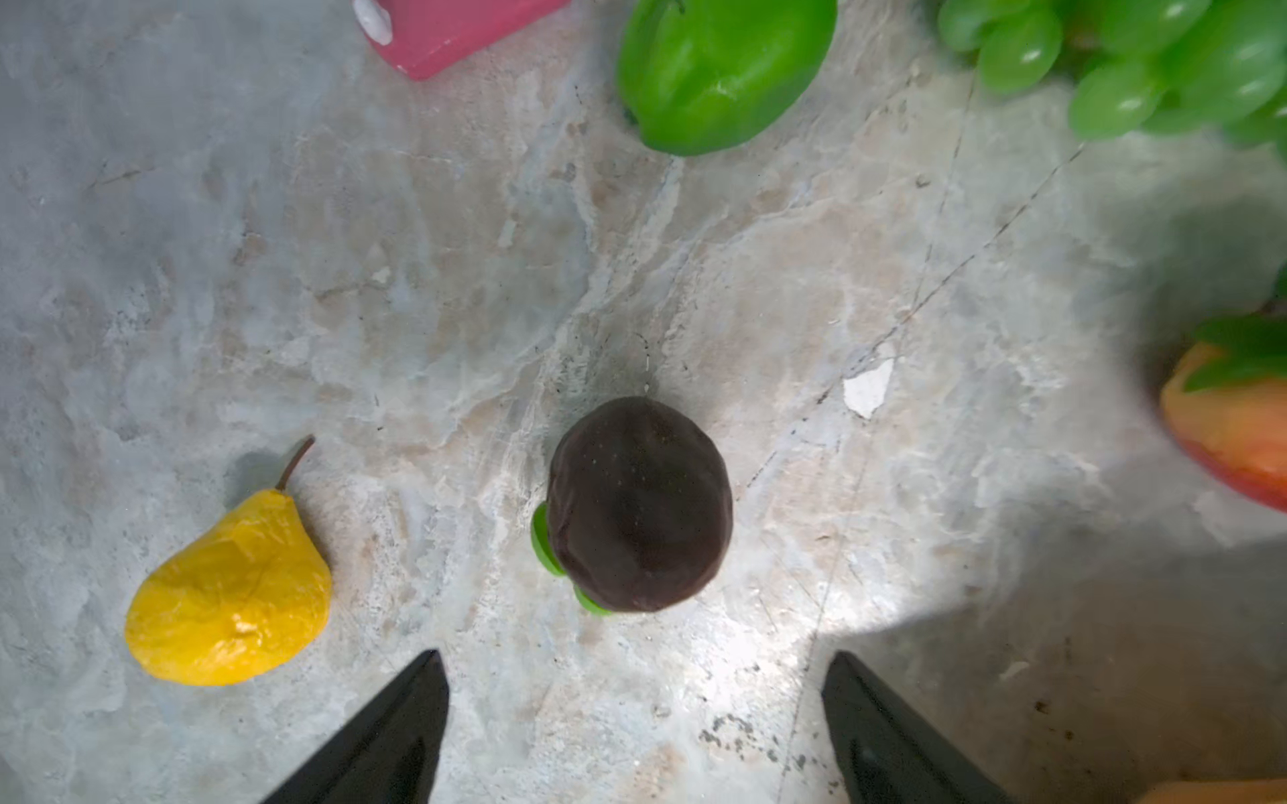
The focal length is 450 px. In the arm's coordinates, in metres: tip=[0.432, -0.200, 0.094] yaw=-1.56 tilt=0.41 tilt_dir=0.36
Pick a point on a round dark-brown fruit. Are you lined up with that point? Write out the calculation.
Round dark-brown fruit: at (639, 504)
Where the gripper would land: (646, 597)
Gap right in the image: about -0.002 m
Gap up in the image: about 0.025 m
Image right, in the arm's axes = (cos(yaw), sin(yaw)) = (cos(-1.56), sin(-1.56)) = (0.011, -1.000)
Image up, in the arm's axes = (-sin(yaw), cos(yaw)) = (1.000, 0.011)
Move = gap right * image right + gap up * image up = -0.002 * (0.011, -1.000) + 0.025 * (1.000, 0.011) = (0.025, 0.002) m
New position = tip + move = (0.432, -0.200) + (0.025, 0.002) = (0.457, -0.198) m
Length of the move = sqrt(0.025^2 + 0.002^2) = 0.025 m
Lined up (within 0.02 m)? 0.025 >= 0.02, so no
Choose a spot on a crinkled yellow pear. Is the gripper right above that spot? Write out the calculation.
Crinkled yellow pear: at (229, 591)
Where the gripper would land: (646, 597)
Gap right in the image: about -0.146 m
Gap up in the image: about -0.011 m
Image right, in the arm's axes = (cos(yaw), sin(yaw)) = (cos(-1.56), sin(-1.56)) = (0.011, -1.000)
Image up, in the arm's axes = (-sin(yaw), cos(yaw)) = (1.000, 0.011)
Move = gap right * image right + gap up * image up = -0.146 * (0.011, -1.000) + (-0.011) * (1.000, 0.011) = (-0.013, 0.146) m
New position = tip + move = (0.432, -0.200) + (-0.013, 0.146) = (0.419, -0.054) m
Length of the move = sqrt((-0.013)^2 + 0.146^2) = 0.147 m
Lined up (within 0.02 m)? 0.147 >= 0.02, so no
